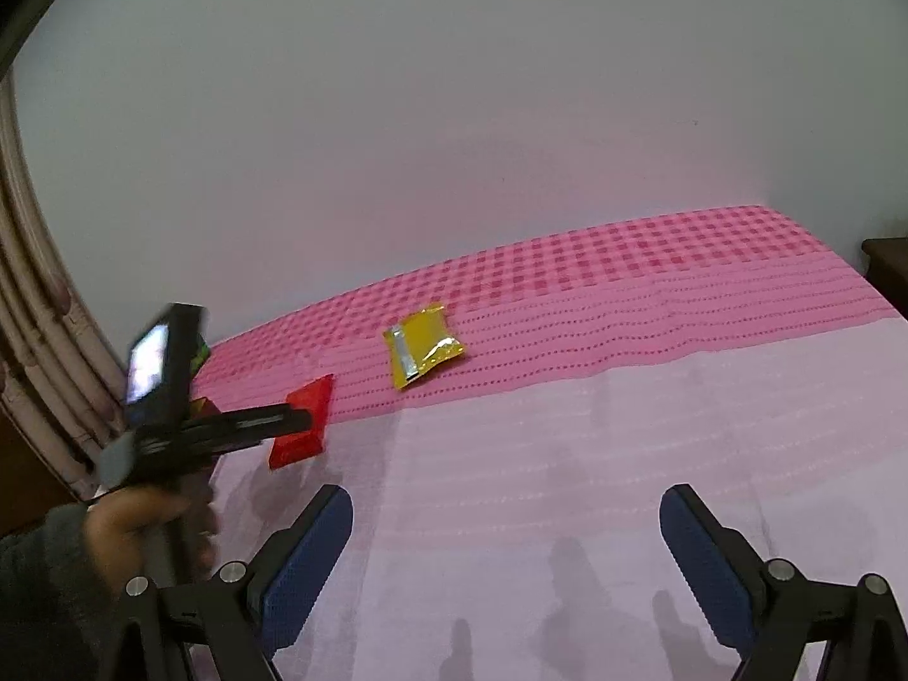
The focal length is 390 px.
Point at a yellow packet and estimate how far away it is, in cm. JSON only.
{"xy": [421, 342], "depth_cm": 36.5}
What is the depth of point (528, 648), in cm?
16.0
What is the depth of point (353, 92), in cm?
38.3
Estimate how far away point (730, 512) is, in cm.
18.1
